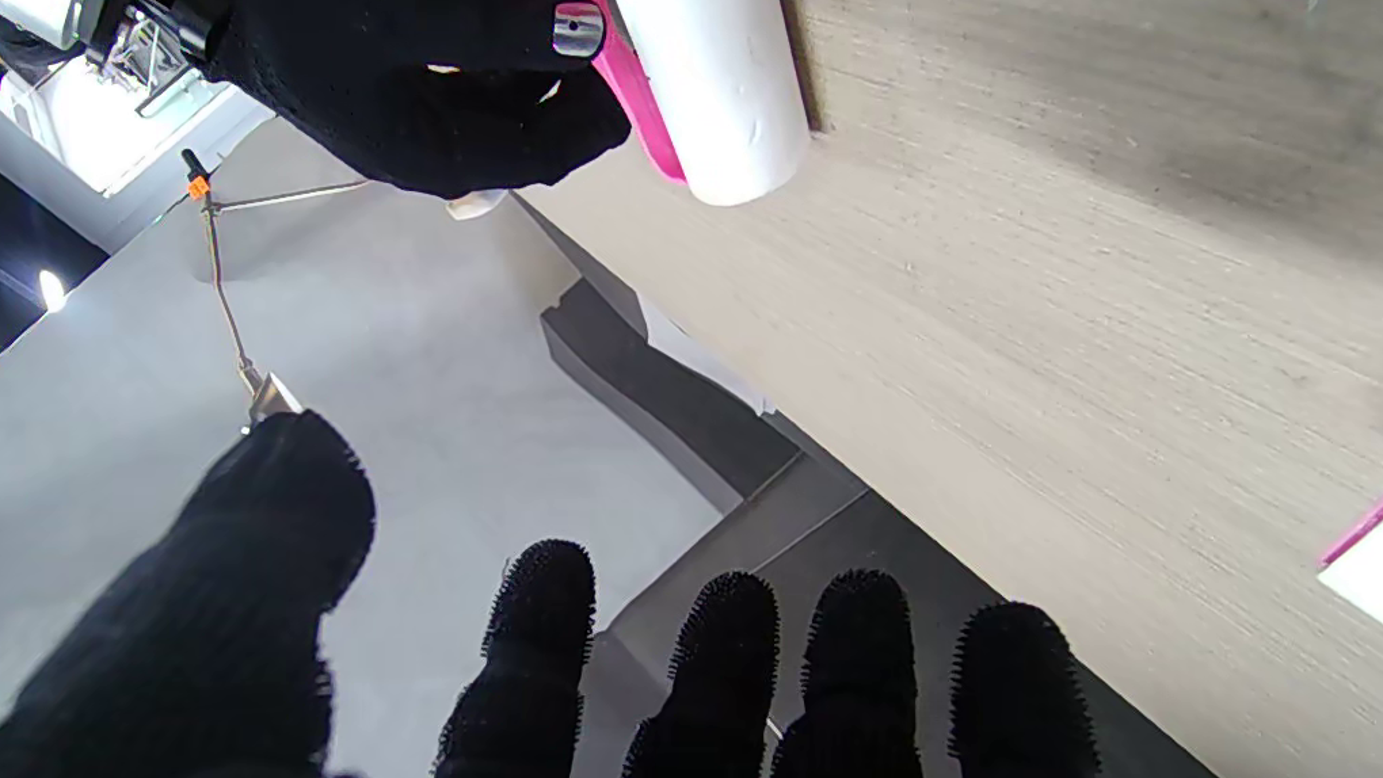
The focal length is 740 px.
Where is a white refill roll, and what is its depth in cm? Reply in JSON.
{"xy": [708, 33], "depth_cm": 21.3}
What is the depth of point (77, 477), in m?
0.881
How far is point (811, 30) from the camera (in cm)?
21.6
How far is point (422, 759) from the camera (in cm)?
54.3
